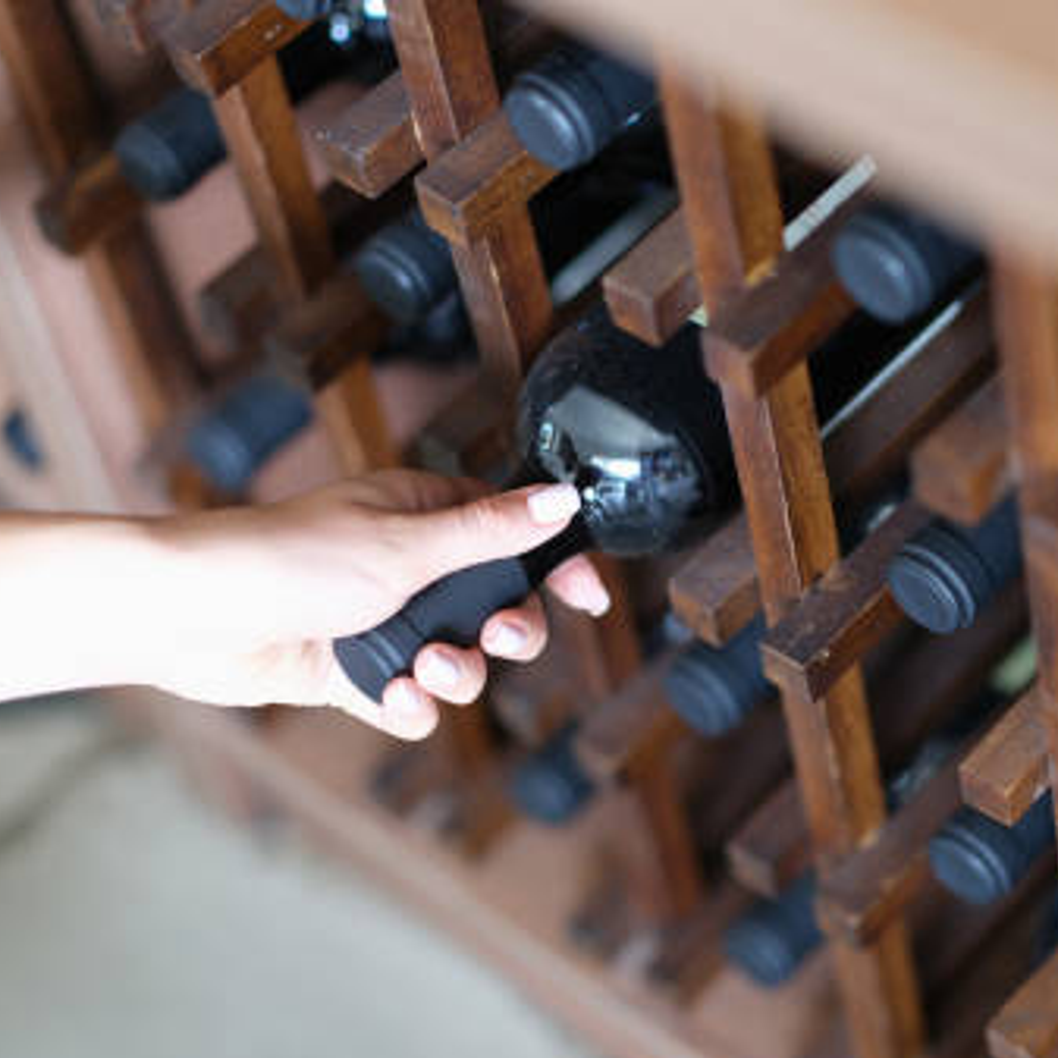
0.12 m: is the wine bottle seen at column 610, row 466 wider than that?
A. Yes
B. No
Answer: B. No
